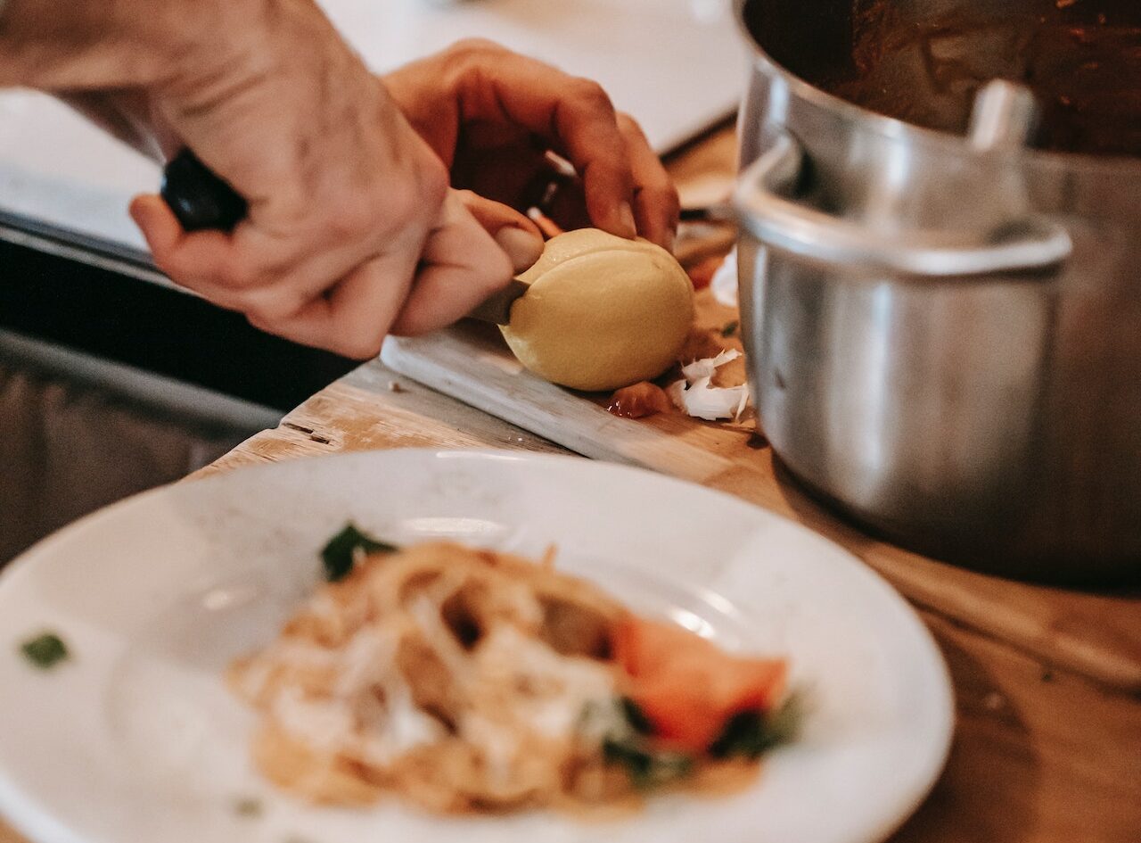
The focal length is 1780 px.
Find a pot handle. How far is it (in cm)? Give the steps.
Pixel: (875, 245)
Endpoints: (734, 200), (1060, 261)
Span in pixels = sqrt((1060 - 734)^2 + (261 - 200)^2) = 332 px
Physical span ≈ 9.6 cm
Depth = focal length * physical span / span in pixels = 1780 * 9.6 / 332 = 51.5 cm
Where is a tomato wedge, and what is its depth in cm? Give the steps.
Pixel: (689, 681)
Endpoints: (614, 656), (771, 706)
Span in pixels = sqrt((771 - 614)^2 + (706 - 656)^2) = 165 px
Physical span ≈ 5.1 cm
Depth = focal length * physical span / span in pixels = 1780 * 5.1 / 165 = 55.0 cm
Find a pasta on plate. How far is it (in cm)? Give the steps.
Pixel: (494, 690)
Endpoints: (234, 667), (791, 713)
Span in pixels = sqrt((791 - 234)^2 + (713 - 667)^2) = 559 px
Physical span ≈ 17.1 cm
Depth = focal length * physical span / span in pixels = 1780 * 17.1 / 559 = 54.5 cm
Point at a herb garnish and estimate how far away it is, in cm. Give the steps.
Pixel: (758, 731)
Endpoints: (709, 752), (802, 712)
Span in pixels = sqrt((802 - 709)^2 + (752 - 712)^2) = 101 px
Physical span ≈ 3.1 cm
Depth = focal length * physical span / span in pixels = 1780 * 3.1 / 101 = 54.6 cm
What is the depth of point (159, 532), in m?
0.607
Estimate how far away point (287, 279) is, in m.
0.644
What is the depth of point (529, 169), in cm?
89.9
